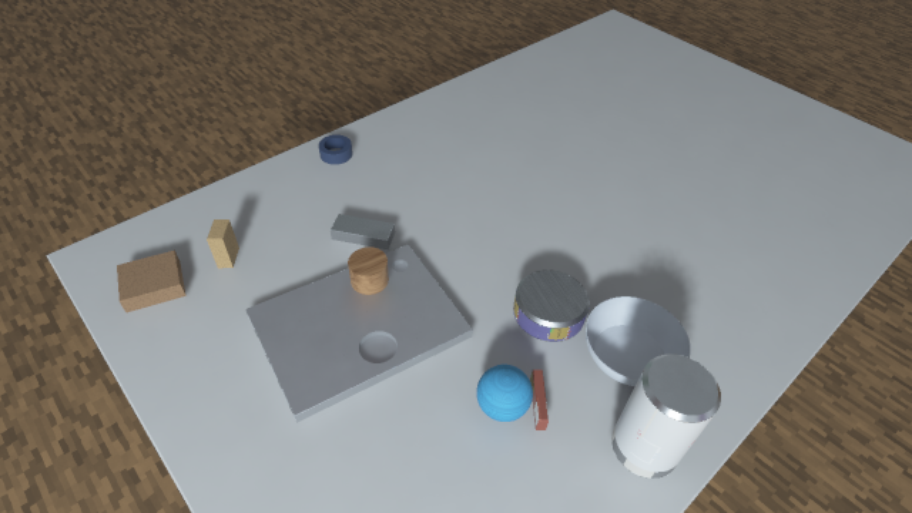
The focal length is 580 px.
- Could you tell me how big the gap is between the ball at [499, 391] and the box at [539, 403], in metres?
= 0.005
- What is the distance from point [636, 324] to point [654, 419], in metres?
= 0.196
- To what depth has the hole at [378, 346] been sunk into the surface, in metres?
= 0.007
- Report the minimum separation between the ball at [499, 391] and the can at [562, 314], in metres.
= 0.067
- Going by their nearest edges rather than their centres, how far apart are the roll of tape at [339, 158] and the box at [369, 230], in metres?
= 0.127
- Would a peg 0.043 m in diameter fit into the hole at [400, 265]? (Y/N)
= N
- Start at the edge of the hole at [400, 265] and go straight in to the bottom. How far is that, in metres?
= 0.007
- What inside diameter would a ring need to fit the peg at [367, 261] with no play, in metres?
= 0.045
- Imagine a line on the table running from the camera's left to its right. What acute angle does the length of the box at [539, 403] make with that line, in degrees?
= 90
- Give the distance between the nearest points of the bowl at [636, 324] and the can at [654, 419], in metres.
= 0.018
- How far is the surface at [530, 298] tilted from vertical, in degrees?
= 90
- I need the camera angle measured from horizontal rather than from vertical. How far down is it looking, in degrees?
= 47
